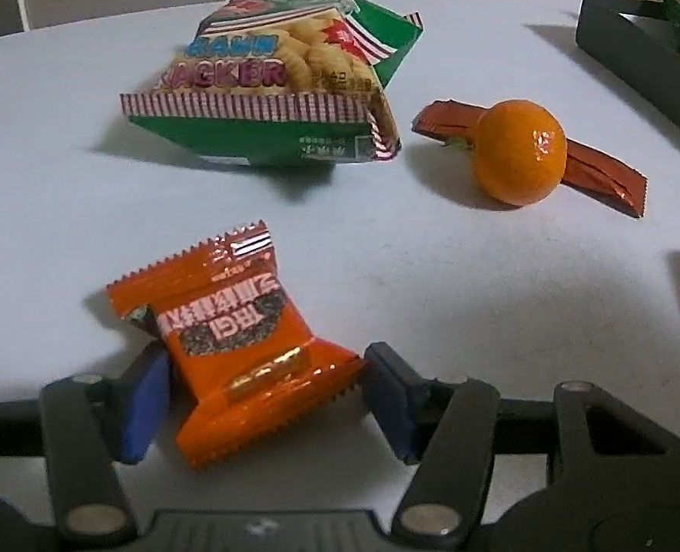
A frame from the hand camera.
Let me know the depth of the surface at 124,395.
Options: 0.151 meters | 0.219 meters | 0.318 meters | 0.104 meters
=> 0.104 meters
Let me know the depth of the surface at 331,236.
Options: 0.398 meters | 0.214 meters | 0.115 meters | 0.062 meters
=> 0.214 meters
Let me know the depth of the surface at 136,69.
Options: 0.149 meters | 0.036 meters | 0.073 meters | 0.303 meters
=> 0.303 meters
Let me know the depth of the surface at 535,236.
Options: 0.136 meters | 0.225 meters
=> 0.225 meters
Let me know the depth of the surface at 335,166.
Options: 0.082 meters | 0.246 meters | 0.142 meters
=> 0.246 meters
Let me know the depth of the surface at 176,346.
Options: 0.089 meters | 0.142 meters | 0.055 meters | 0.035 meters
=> 0.142 meters
